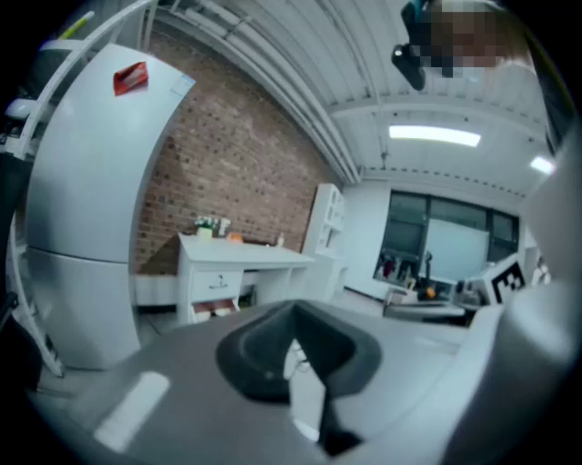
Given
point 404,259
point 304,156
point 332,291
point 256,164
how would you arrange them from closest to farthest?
point 256,164, point 304,156, point 332,291, point 404,259

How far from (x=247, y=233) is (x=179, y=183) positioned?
0.817 metres

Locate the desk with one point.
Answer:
(241, 254)

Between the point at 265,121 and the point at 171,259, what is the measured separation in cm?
167.0

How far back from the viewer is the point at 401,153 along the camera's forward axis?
1864 millimetres

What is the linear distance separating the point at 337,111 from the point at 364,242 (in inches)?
96.51

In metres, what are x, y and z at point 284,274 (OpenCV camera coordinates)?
(-0.072, 0.391, 1.253)

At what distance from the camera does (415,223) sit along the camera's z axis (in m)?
2.335

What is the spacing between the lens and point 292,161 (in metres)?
1.721

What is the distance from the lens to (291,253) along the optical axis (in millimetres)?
1491

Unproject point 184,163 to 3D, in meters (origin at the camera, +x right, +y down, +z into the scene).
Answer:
(-0.840, -0.543, 0.838)

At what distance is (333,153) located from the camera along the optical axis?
2240 millimetres

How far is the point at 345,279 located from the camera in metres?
2.650

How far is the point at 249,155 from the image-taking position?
1.255 m

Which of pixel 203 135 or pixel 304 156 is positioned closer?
pixel 203 135

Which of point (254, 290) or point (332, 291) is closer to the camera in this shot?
point (254, 290)

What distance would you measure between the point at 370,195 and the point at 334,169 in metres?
1.036

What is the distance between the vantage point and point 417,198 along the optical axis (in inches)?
91.83
